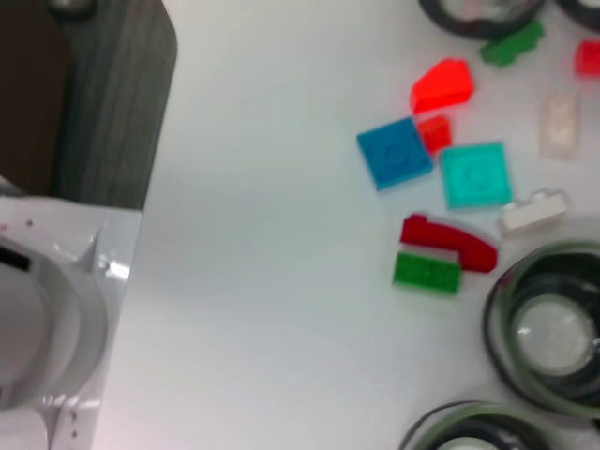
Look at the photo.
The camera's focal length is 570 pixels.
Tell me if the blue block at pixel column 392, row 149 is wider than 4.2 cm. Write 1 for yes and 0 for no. 0
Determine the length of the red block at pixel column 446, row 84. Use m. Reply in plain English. Lengthwise, the red block at pixel column 446, row 84 comes in at around 0.033 m.
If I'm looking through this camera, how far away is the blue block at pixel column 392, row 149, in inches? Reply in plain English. In camera coordinates, the blue block at pixel column 392, row 149 has a depth of 12.2 in.
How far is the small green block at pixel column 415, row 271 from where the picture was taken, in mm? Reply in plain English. From the lens, the small green block at pixel column 415, row 271 is about 290 mm away.
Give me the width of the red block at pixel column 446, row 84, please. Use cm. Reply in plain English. In reality, the red block at pixel column 446, row 84 is 2.3 cm wide.
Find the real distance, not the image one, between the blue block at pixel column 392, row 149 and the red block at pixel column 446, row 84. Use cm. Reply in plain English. The 3D distance between the blue block at pixel column 392, row 149 and the red block at pixel column 446, row 84 comes to 4.7 cm.
